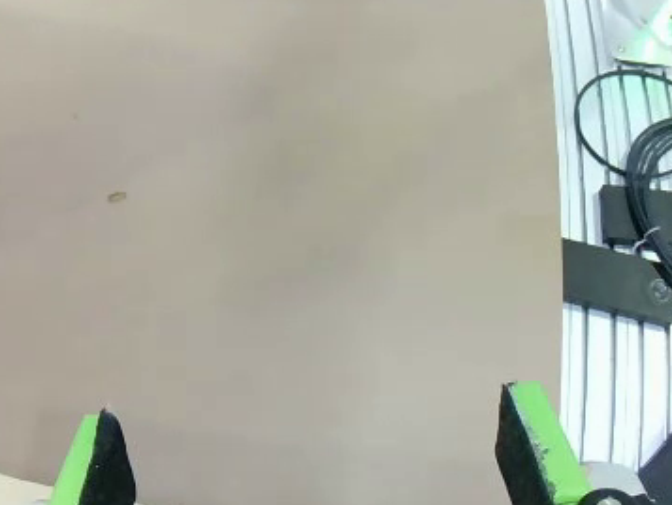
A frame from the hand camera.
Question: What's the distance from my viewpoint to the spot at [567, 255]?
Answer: Maybe 65 cm.

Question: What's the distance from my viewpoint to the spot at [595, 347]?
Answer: Maybe 63 cm.

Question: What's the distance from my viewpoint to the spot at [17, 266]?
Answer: Maybe 52 cm.

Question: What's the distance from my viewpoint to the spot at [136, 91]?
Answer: Maybe 58 cm.

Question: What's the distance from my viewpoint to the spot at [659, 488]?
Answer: Maybe 55 cm.

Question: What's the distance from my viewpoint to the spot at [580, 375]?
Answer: Maybe 62 cm.

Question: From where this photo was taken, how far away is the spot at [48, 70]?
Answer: Maybe 59 cm.

